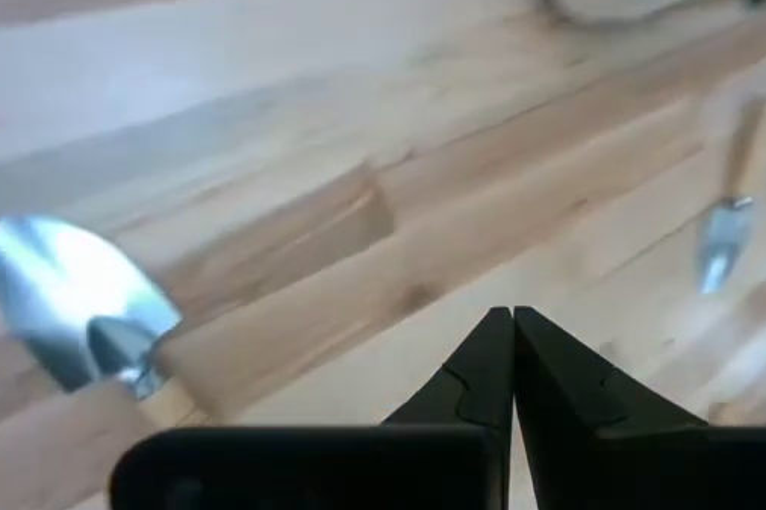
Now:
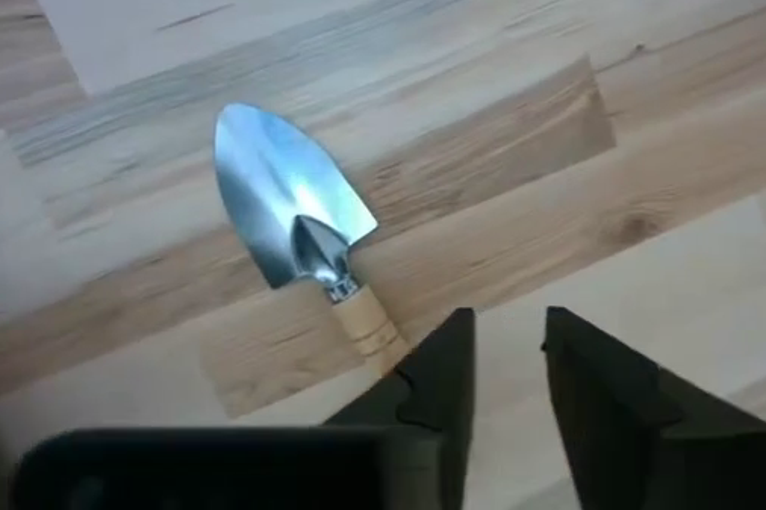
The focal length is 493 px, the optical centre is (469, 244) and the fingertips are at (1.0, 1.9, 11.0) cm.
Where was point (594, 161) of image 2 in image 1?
[379, 245]
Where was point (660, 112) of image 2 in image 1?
[432, 202]
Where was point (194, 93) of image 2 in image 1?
out of view
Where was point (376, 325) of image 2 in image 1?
[182, 415]
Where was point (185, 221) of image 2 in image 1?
out of view
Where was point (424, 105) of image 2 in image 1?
[223, 207]
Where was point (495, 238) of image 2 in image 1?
[298, 318]
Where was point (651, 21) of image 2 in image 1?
[421, 130]
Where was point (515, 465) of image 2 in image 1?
out of view
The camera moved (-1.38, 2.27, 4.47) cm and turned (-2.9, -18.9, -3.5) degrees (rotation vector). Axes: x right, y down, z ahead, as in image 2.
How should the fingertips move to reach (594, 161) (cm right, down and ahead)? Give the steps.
Match in image 1: (379, 245)
Lens distortion: small
Corrected for the turn = (379, 245) rotated by (2.9, 18.9, 3.5) degrees = (544, 219)
Parallax in y = 219 - 161 = 58 px
Pixels from centre = 219 - 244 = -25 px
Depth = (focal length × move down - pixels from centre × move ahead) / parallax = (493 × 2.27 - (-25) × 4.47) / 58 = (1119.11 - (-111.75)) / 58 = 1230.86 / 58 = 21.2 cm
Right of the camera = (x - centre x) × depth / focal length = (594 - 469) × 21.2 / 493 = 5.4 cm
Down from the camera = (y - centre y) × depth / focal length = (161 - 244) × 21.2 / 493 = -3.6 cm
From the fingertips = (right, down, depth) - fingertips = (5.4, -3.6, 21.2) - (1.0, 1.9, 11.0) = (4.4, -5.5, 10.2) cm
Between the fingers? no
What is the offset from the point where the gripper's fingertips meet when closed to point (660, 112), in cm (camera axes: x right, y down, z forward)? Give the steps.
Match in image 1: (432, 202)
Lens distortion: small
Corrected for the turn = (432, 202) rotated by (2.9, 18.9, 3.5) degrees = (601, 178)
Parallax in y = 178 - 112 = 66 px
Pixels from centre = 178 - 244 = -66 px
Depth = (focal length × move down - pixels from centre × move ahead) / parallax = (493 × 2.27 - (-66) × 4.47) / 66 = (1119.11 - (-295.02)) / 66 = 1414.13 / 66 = 21.4 cm
Right of the camera = (x - centre x) × depth / focal length = (660 - 469) × 21.4 / 493 = 8.3 cm
Down from the camera = (y - centre y) × depth / focal length = (112 - 244) × 21.4 / 493 = -5.7 cm
From the fingertips = (right, down, depth) - fingertips = (8.3, -5.7, 21.4) - (1.0, 1.9, 11.0) = (7.3, -7.6, 10.4) cm
Between the fingers? no
